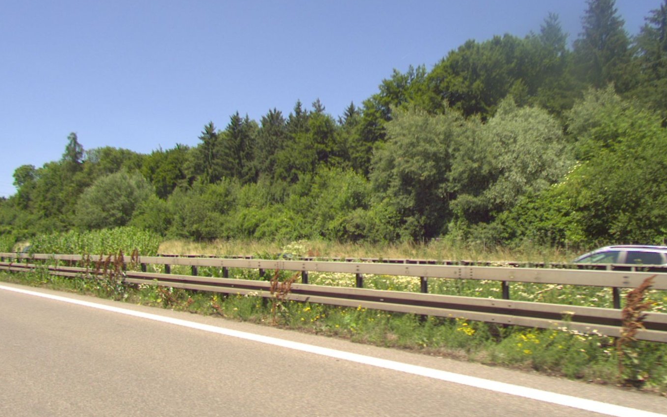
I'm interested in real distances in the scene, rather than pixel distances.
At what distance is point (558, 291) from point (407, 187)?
34.8m

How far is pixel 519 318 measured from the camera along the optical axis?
238 inches

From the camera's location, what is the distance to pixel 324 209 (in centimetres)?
5232

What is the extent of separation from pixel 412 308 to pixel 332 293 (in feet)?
5.43

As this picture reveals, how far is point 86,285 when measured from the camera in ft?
50.1

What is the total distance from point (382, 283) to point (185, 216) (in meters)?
61.4

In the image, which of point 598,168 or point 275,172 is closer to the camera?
point 598,168

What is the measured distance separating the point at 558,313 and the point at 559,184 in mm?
32281

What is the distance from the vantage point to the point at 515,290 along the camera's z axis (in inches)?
286

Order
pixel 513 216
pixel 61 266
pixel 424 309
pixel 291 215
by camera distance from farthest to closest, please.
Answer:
1. pixel 291 215
2. pixel 513 216
3. pixel 61 266
4. pixel 424 309

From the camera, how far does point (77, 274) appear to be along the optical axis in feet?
50.7

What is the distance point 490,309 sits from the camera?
6.37 metres

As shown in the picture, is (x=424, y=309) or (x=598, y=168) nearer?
(x=424, y=309)

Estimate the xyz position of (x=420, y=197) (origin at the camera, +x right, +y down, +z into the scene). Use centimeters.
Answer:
(691, -84, 3899)

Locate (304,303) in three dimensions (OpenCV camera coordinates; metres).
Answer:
(-0.55, 1.75, 9.17)

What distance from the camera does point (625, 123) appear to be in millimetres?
33525

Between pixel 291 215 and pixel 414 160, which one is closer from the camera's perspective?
pixel 414 160

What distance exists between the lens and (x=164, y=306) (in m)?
11.4

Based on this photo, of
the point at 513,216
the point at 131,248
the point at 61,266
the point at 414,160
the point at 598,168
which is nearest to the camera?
the point at 131,248

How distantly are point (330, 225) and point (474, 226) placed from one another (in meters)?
18.7

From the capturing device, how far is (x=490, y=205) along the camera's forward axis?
35940 mm

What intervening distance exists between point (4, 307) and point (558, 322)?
12.3 meters

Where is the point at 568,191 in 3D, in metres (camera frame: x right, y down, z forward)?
(15.75, -1.08, 32.92)
